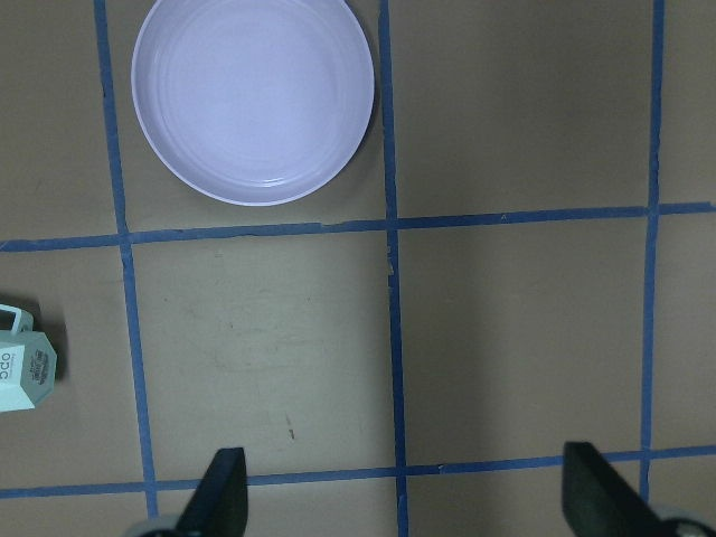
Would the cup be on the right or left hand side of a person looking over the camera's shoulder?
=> left
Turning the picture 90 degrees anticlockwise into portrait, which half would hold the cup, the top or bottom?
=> bottom
